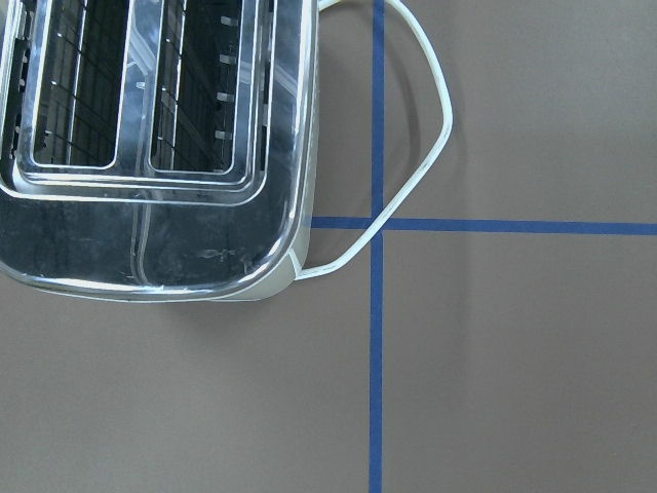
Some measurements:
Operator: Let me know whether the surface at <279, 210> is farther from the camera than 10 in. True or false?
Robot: false
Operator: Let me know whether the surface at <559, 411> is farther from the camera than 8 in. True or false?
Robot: true
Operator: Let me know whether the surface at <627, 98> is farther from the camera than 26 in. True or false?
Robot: false
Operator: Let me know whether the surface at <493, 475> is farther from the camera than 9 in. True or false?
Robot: true
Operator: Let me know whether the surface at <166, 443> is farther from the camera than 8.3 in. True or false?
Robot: true
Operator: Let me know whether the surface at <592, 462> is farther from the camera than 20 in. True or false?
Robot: false
